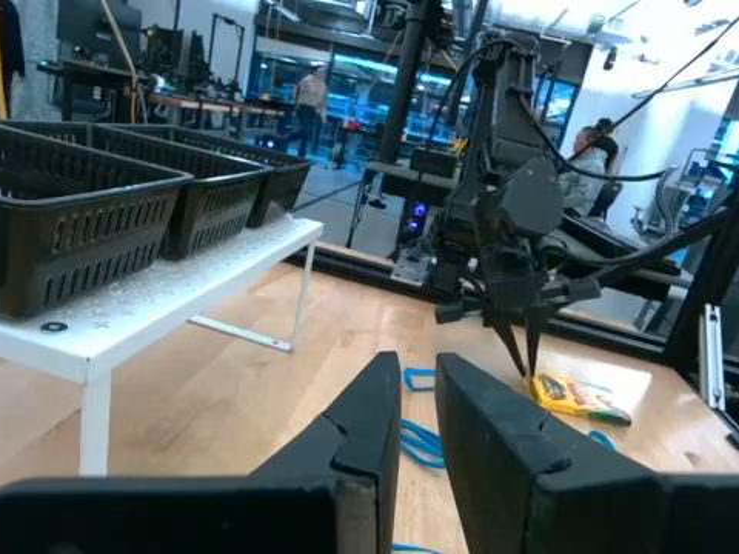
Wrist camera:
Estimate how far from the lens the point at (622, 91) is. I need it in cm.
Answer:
389.1
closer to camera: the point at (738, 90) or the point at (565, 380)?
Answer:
point at (565, 380)
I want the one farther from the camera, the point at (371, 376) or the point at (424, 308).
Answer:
point at (424, 308)
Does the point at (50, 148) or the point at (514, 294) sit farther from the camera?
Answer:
point at (514, 294)
